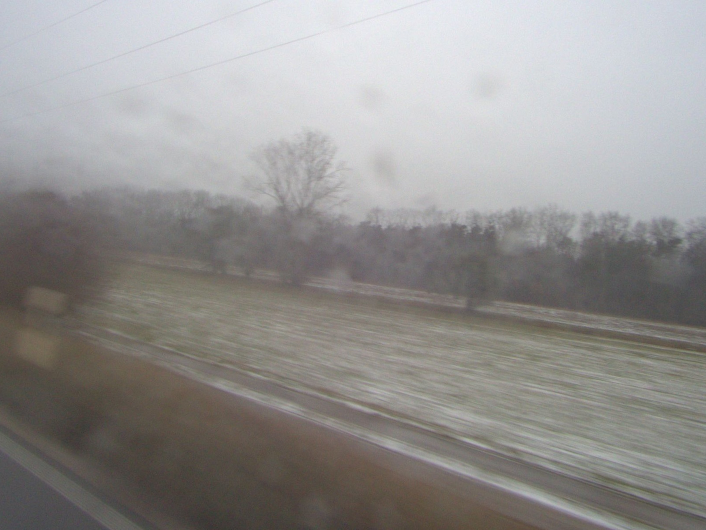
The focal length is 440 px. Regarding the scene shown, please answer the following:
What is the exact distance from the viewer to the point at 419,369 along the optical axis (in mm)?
20393

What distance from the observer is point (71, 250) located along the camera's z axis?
9.21m

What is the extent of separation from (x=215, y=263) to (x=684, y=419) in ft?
228

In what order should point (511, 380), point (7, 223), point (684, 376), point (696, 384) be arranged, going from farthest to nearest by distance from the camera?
point (684, 376) > point (696, 384) > point (511, 380) > point (7, 223)

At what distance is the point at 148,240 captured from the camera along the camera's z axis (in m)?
10.1

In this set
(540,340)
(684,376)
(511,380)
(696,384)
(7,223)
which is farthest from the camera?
(540,340)

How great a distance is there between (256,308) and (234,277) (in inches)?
1380

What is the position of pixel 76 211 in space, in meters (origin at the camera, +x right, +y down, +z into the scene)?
(-6.56, -1.22, 10.31)

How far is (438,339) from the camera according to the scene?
3218 cm

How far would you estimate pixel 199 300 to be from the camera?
129 ft

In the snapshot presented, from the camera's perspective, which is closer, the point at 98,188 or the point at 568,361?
the point at 98,188

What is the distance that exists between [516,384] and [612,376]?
30.2ft

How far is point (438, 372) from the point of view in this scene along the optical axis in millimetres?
20505

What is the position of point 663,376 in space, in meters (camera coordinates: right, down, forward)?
(19.83, 6.83, 27.73)

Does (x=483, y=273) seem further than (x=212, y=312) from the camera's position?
Yes

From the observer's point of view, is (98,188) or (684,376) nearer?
(98,188)

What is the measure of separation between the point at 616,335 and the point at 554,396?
37.4 metres

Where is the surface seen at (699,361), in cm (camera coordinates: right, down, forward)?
(3002, 802, 3769)

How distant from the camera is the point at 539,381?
2116 centimetres

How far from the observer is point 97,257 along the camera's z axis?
1000cm

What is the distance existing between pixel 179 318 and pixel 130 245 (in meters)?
18.6

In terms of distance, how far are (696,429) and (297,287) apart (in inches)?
2190

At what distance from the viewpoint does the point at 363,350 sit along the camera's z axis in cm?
2411
